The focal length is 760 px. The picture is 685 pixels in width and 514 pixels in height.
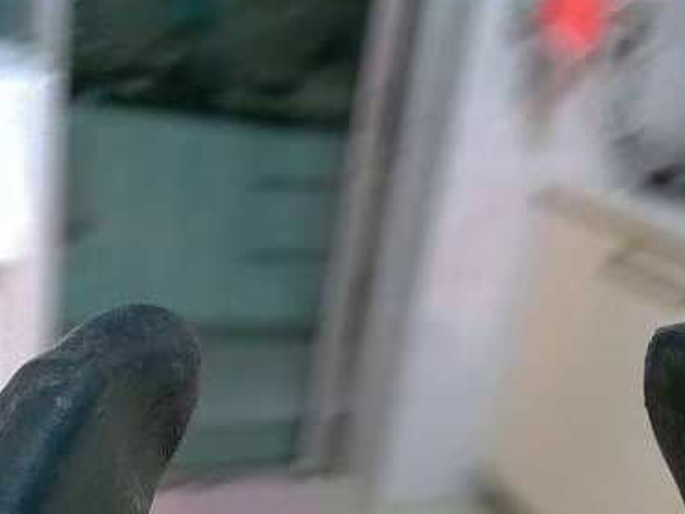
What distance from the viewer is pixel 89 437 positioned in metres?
0.07

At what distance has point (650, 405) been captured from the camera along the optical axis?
0.323 feet

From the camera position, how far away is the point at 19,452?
6.4 centimetres

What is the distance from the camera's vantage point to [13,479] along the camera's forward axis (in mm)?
61

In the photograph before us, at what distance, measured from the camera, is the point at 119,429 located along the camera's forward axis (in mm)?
75

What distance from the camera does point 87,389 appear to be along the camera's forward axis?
0.237 ft

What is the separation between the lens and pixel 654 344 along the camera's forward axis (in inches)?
3.97

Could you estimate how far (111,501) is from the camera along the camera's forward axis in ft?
0.25

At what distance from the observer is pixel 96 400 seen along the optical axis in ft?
0.23
